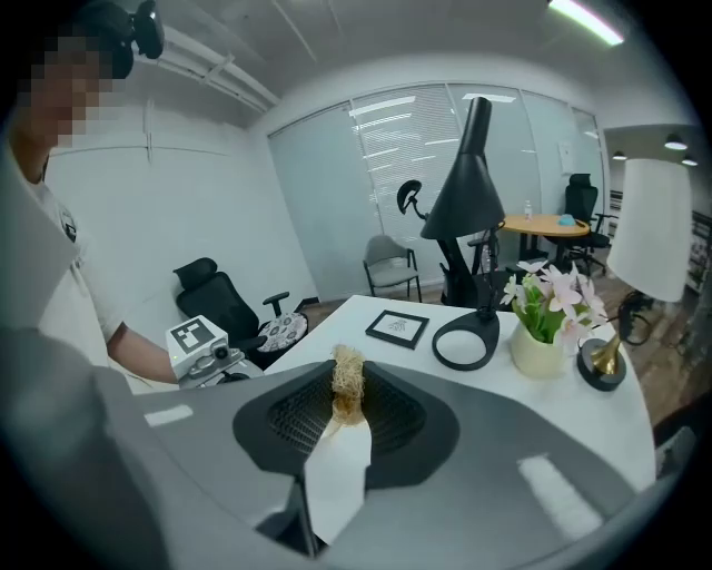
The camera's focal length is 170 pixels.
dist the point at 348,266 to the point at 261,220 (feet): 3.8
sensor-to-point at 261,220 distance (feet): 5.7
depth reading for the point at 421,272 (feet): 6.4
the point at 348,266 depth from viewpoint (feet): 6.9
the point at 356,196 farther than the point at 287,328 by (feet): 2.0
the point at 414,225 camera range (feet): 5.8
distance from camera to the point at 401,228 (feet): 5.9
distance from the point at 287,328 to the point at 356,196 (feet): 4.9
